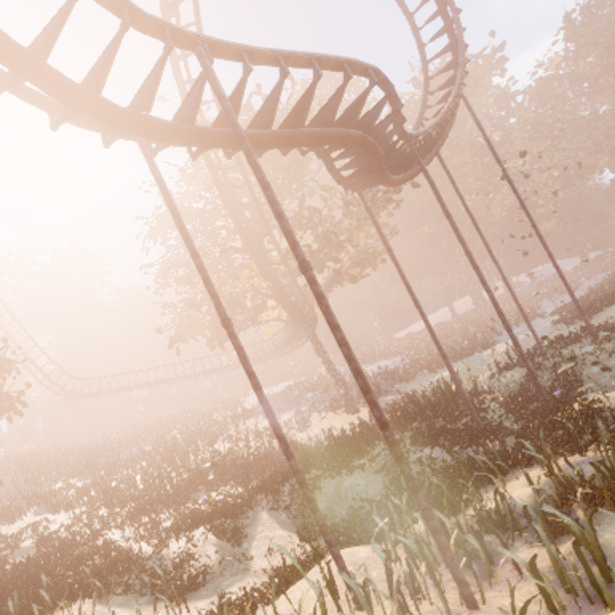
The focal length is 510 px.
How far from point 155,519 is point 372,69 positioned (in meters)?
17.1

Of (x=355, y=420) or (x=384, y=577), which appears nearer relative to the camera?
(x=384, y=577)

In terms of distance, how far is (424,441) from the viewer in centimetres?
1714

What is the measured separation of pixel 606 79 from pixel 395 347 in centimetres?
5465

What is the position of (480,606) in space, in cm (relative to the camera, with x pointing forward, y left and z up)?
(734, -244, -432)

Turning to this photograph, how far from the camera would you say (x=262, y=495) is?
17082 mm

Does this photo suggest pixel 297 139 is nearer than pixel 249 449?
Yes

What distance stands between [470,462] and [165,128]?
13.1 m

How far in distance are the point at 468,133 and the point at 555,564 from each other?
75273 millimetres

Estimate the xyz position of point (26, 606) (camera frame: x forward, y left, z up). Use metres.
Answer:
(12.00, 7.53, -8.03)

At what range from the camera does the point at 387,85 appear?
13.1 m

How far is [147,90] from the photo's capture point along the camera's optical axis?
8143 mm

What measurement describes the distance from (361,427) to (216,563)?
7841 millimetres

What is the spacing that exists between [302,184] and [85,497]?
22224mm

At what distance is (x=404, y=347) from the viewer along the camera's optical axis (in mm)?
57889

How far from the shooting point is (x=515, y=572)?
336 inches

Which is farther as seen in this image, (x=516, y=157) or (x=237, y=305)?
(x=516, y=157)

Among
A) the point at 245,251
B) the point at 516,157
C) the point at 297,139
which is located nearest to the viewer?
the point at 297,139

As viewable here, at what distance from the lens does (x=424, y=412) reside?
62.1 feet

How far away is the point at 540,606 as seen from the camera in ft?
21.9

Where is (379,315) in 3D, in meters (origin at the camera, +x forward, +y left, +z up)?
(80.07, -10.28, -1.67)

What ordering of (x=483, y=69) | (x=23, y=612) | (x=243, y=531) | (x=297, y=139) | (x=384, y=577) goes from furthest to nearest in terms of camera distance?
(x=483, y=69)
(x=243, y=531)
(x=23, y=612)
(x=297, y=139)
(x=384, y=577)

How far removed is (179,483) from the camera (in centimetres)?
2305
